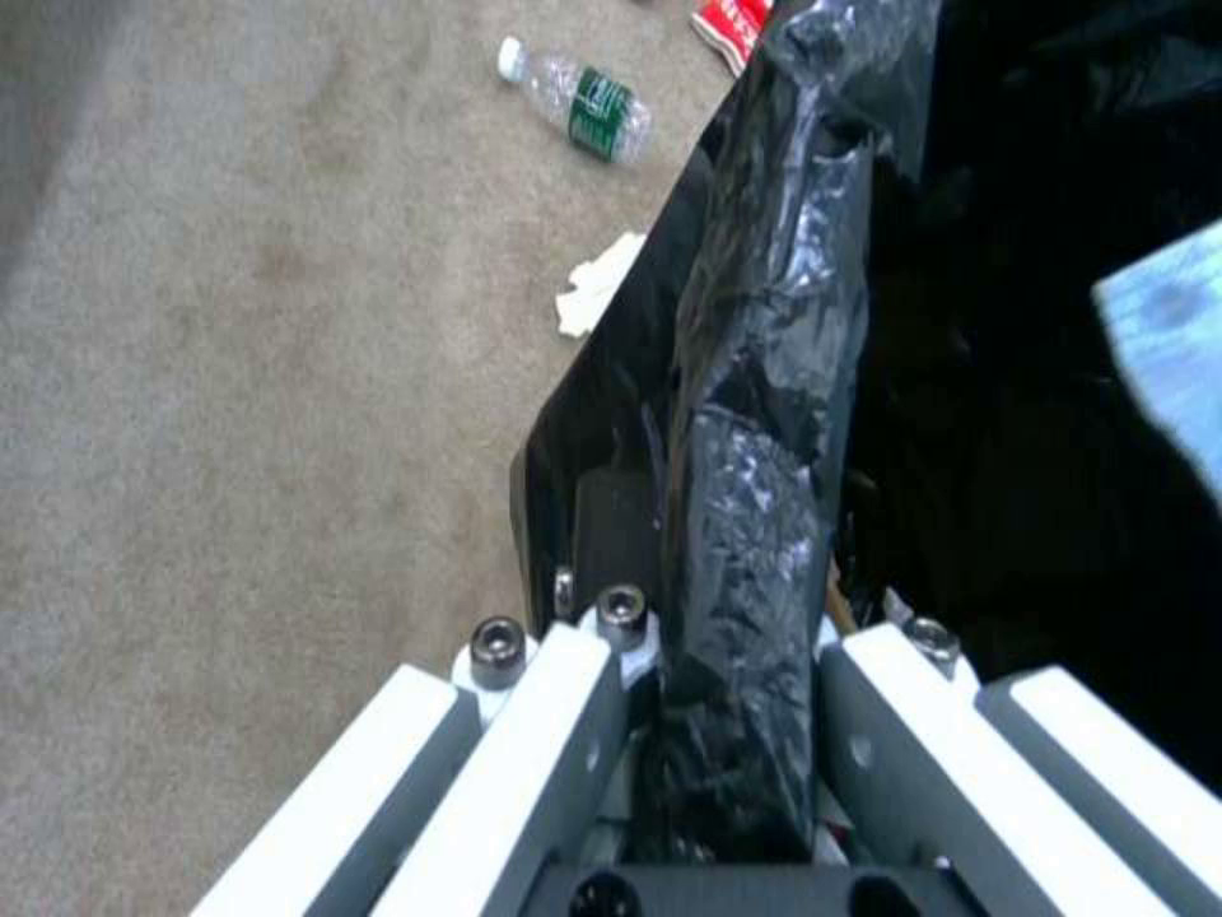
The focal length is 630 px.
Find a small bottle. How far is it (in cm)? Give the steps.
Location: (600, 112)
Endpoints: (498, 57), (646, 140)
Size in the image = sqrt((646 - 498)^2 + (140 - 57)^2) = 170 px
True size ≈ 17.4 cm
Depth = focal length * true size / size in the image = 630 * 17.4 / 170 = 64.5 cm
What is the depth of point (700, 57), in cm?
81.5
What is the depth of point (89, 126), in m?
0.548
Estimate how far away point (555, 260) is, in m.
0.644
